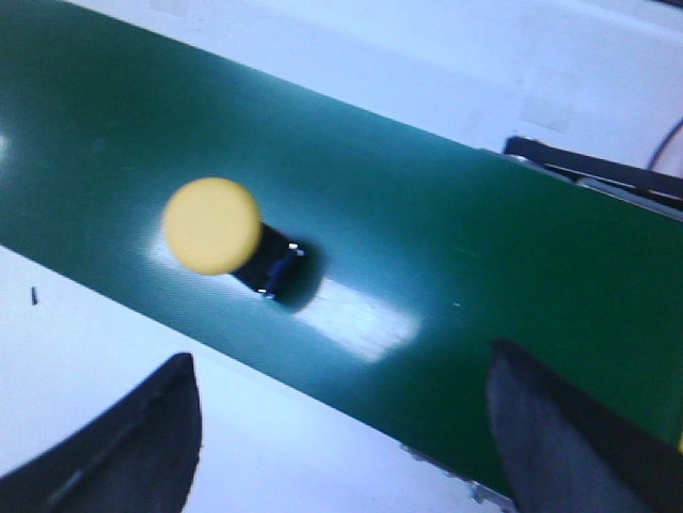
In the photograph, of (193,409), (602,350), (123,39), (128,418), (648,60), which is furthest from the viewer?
(648,60)

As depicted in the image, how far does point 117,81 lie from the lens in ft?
0.99

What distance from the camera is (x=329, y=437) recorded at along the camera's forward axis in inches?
12.46

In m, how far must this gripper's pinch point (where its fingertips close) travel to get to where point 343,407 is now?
0.14

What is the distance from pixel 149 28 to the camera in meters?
0.39

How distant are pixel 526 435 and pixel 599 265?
0.18 metres

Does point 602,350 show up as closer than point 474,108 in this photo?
Yes

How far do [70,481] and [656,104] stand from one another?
1.220 ft

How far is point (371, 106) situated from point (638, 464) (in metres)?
0.31

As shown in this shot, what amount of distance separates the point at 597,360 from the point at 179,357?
20.1cm

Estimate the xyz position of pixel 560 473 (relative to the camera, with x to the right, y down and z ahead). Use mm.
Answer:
(35, 36, 83)

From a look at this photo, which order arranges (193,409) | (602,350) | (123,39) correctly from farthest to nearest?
(123,39) > (602,350) > (193,409)

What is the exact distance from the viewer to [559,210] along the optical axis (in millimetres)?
256

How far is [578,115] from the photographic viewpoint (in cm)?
33.6

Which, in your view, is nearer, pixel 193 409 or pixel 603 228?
pixel 193 409

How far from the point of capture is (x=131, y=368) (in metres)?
0.34

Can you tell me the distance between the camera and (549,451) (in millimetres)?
87

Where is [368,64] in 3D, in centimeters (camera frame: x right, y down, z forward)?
(2.1, -12.3, 36.1)

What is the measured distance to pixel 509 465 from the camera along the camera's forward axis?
105mm

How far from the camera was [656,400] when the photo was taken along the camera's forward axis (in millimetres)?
235

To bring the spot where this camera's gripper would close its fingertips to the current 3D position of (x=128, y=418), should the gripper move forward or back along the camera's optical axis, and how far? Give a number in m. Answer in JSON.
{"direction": "back", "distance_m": 0.031}

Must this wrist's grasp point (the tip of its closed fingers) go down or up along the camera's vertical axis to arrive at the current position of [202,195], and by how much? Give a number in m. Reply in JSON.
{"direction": "up", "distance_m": 0.049}

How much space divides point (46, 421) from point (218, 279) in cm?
17.1

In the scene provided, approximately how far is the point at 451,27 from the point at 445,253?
185 millimetres

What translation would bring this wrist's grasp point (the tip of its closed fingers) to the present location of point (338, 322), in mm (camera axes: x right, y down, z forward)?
(-3, 6, 142)

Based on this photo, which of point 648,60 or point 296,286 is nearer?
point 296,286

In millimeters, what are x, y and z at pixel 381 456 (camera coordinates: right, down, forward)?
(26, 125, 311)
